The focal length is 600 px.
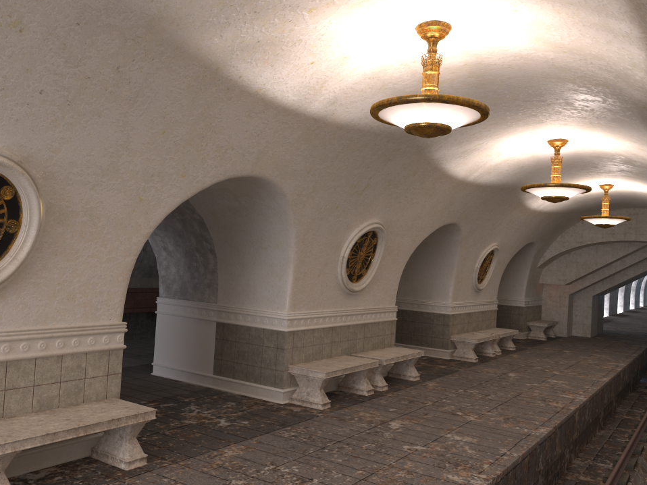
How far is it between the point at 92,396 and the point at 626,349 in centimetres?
1584

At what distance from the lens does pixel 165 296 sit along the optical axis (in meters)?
9.43

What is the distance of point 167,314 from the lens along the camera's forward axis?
9352 millimetres

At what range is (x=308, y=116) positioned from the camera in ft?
20.9

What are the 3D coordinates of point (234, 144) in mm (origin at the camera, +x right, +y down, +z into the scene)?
(-901, -1000, 6068)

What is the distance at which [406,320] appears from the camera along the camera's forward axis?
13.7 meters

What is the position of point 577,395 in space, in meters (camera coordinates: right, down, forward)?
(4.16, 2.52, 9.87)

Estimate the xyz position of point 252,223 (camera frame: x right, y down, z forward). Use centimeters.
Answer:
(-96, -26, 808)

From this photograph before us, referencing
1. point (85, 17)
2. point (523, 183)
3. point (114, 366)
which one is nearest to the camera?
point (85, 17)

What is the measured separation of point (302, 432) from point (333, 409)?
1.21m

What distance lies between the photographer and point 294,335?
825 cm

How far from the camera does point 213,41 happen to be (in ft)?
15.7

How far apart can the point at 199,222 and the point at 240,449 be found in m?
3.65

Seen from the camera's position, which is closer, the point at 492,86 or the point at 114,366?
the point at 114,366

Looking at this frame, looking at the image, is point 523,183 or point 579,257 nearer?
point 523,183

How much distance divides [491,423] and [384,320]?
311 cm

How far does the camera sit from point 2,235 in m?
4.68

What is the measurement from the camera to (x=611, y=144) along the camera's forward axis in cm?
895

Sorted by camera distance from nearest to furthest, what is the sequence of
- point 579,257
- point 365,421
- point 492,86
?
point 492,86 < point 365,421 < point 579,257

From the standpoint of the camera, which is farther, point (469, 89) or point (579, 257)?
point (579, 257)

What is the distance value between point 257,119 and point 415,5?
1.96m

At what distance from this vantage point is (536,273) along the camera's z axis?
18.8 m

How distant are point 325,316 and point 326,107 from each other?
354 cm
